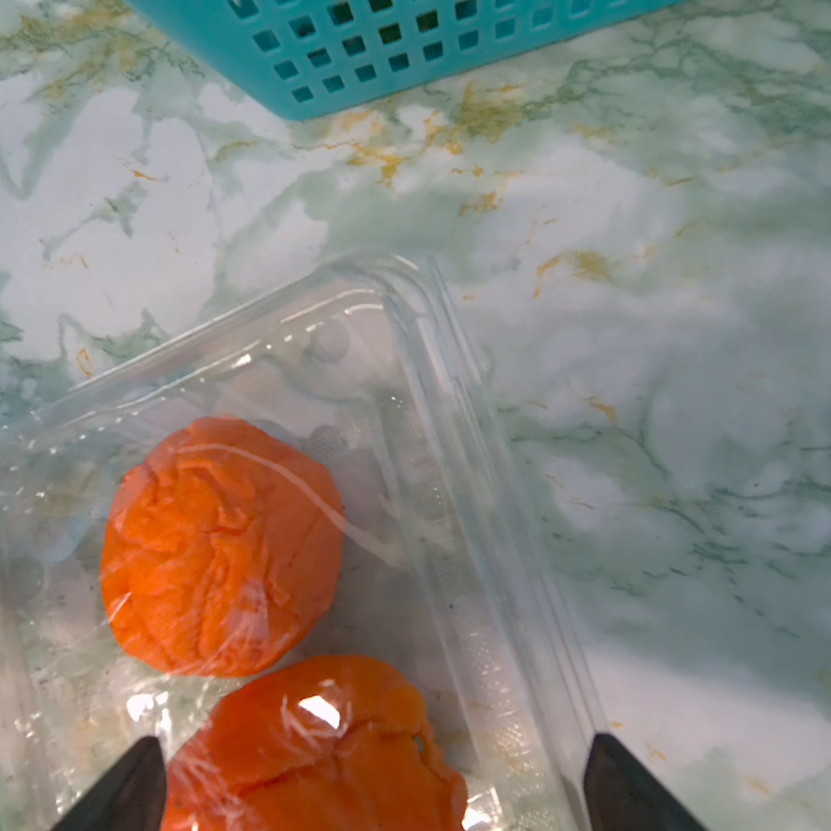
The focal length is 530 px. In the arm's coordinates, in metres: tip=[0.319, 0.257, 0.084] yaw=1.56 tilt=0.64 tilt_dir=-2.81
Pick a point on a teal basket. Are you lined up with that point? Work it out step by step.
Teal basket: pixel (312, 57)
Where the gripper would land if it went straight down: (400, 700)
Offset right in the picture ≈ -0.026 m
Offset up in the picture ≈ 0.172 m
Picture right, in the arm's axes = (cos(yaw), sin(yaw)) = (cos(1.56), sin(1.56)) = (0.011, 1.000)
Picture up, in the arm's axes = (-sin(yaw), cos(yaw)) = (-1.000, 0.011)
Move = offset right × picture right + offset up × picture up = -0.026 × (0.011, 1.000) + 0.172 × (-1.000, 0.011) = (-0.172, -0.024) m
Target = tip + move = (0.319, 0.257) + (-0.172, -0.024) = (0.147, 0.233) m
Length of the move = √((-0.172)² + (-0.024)²) = 0.174 m
Lined up (within 0.02 m)? 0.174 ≥ 0.02, so no
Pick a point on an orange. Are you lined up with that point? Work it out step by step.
Orange: pixel (223, 535)
Where the gripper would land if it went straight down: (400, 700)
Offset right in the picture ≈ -0.042 m
Offset up in the picture ≈ 0.039 m
Picture right, in the arm's axes = (cos(yaw), sin(yaw)) = (cos(1.56), sin(1.56)) = (0.011, 1.000)
Picture up, in the arm's axes = (-sin(yaw), cos(yaw)) = (-1.000, 0.011)
Move = offset right × picture right + offset up × picture up = -0.042 × (0.011, 1.000) + 0.039 × (-1.000, 0.011) = (-0.039, -0.042) m
Target = tip + move = (0.319, 0.257) + (-0.039, -0.042) = (0.280, 0.215) m
Length of the move = √((-0.039)² + (-0.042)²) = 0.057 m
Lined up (within 0.02 m)? 0.057 ≥ 0.02, so no
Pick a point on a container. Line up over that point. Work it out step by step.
Container: pixel (339, 363)
Where the gripper would land if it went straight down: (400, 700)
Offset right in the picture ≈ -0.027 m
Offset up in the picture ≈ 0.095 m
Picture right, in the arm's axes = (cos(yaw), sin(yaw)) = (cos(1.56), sin(1.56)) = (0.011, 1.000)
Picture up, in the arm's axes = (-sin(yaw), cos(yaw)) = (-1.000, 0.011)
Move = offset right × picture right + offset up × picture up = -0.027 × (0.011, 1.000) + 0.095 × (-1.000, 0.011) = (-0.095, -0.026) m
Target = tip + move = (0.319, 0.257) + (-0.095, -0.026) = (0.224, 0.231) m
Length of the move = √((-0.095)² + (-0.026)²) = 0.098 m
Lined up to begin with (within 0.02 m)? 0.098 ≥ 0.02, so no
